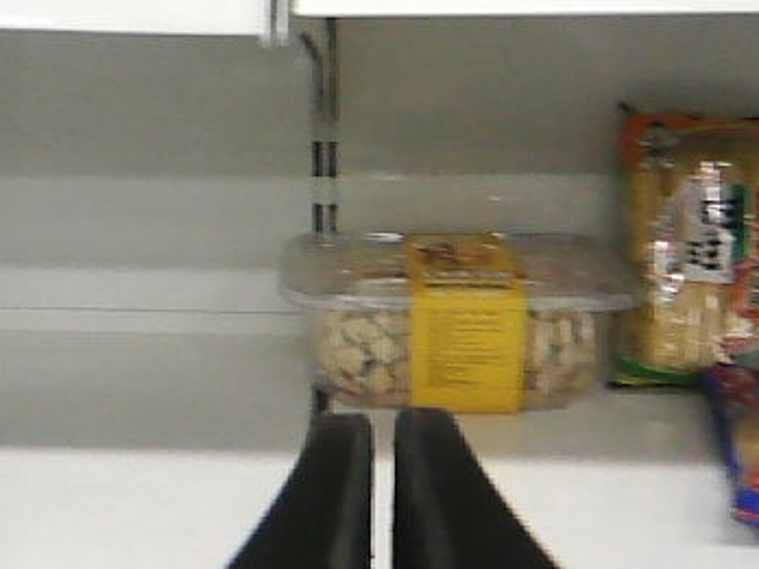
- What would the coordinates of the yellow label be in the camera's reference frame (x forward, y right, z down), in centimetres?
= (69.4, 5.9, 4.1)
